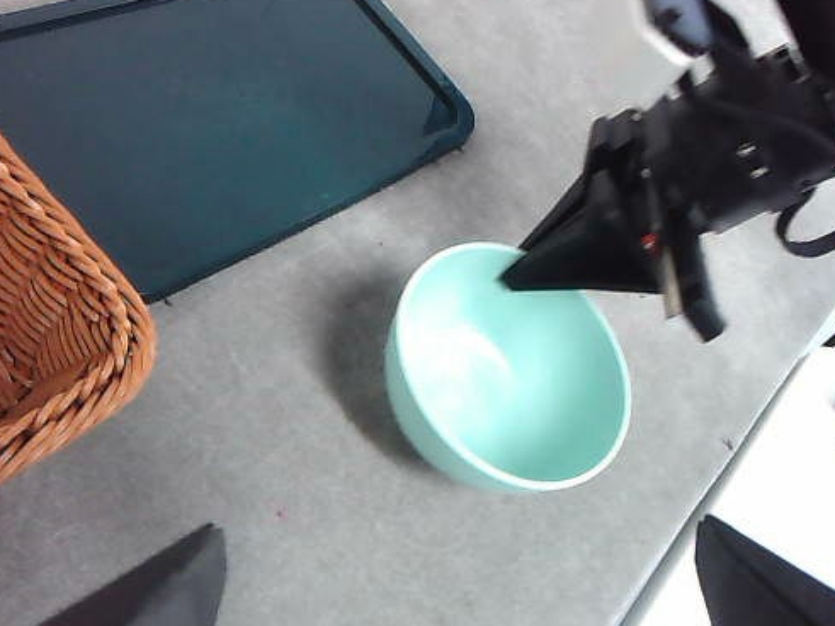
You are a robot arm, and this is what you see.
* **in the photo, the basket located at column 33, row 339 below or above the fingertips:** above
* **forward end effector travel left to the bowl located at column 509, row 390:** 27.2cm
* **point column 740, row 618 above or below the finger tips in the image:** below
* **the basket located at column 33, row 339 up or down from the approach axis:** down
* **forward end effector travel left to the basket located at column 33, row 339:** 17.7cm
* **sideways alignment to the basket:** left by 16.6cm
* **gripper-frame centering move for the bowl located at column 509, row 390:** right by 2.3cm; down by 9.0cm
